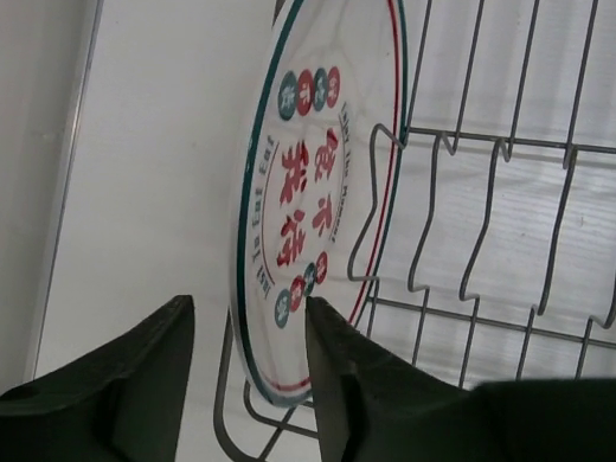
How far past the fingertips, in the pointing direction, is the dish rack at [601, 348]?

about 5.0cm

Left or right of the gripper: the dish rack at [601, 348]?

right

